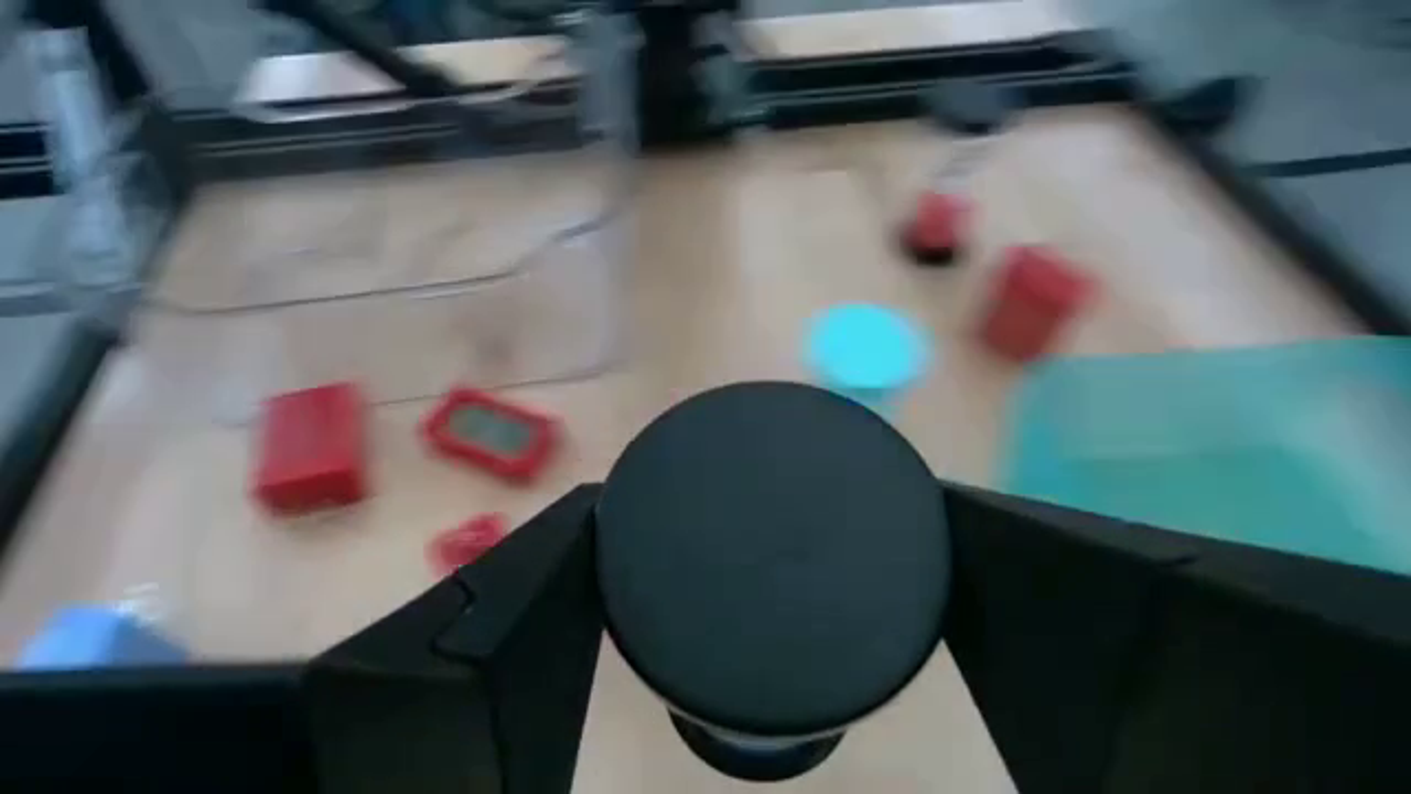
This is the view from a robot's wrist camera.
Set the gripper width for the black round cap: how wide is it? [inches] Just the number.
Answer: 1.7
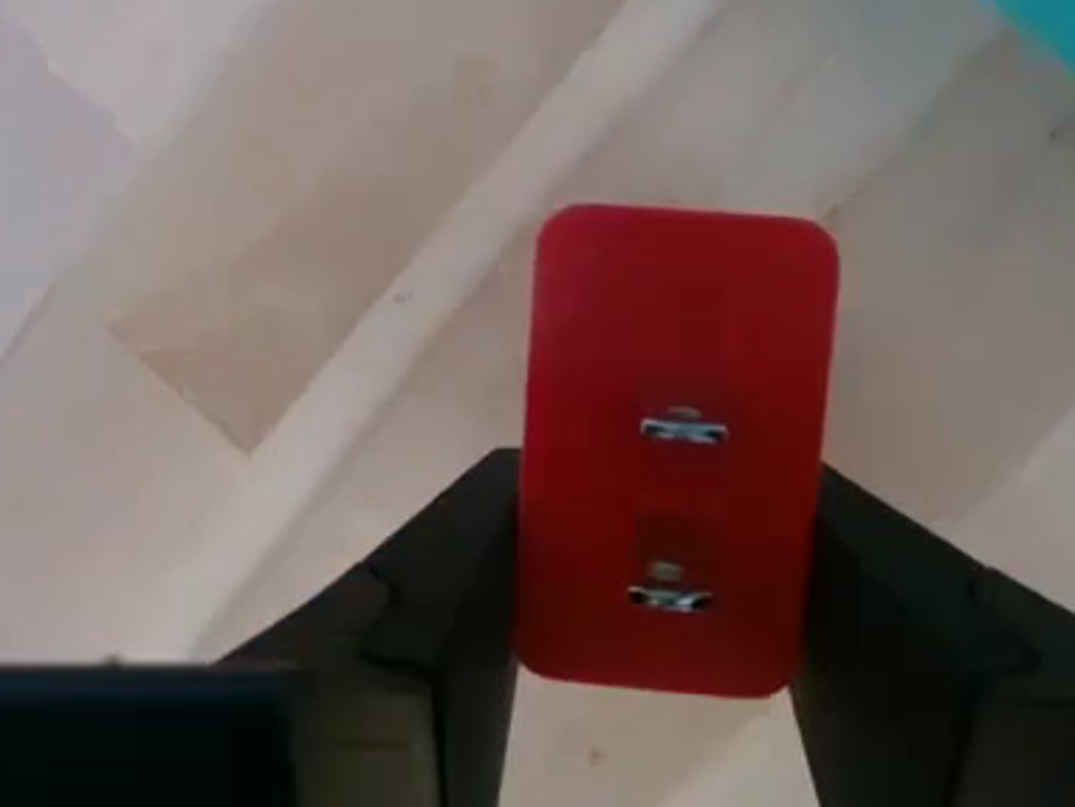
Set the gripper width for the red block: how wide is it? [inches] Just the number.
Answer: 1.1
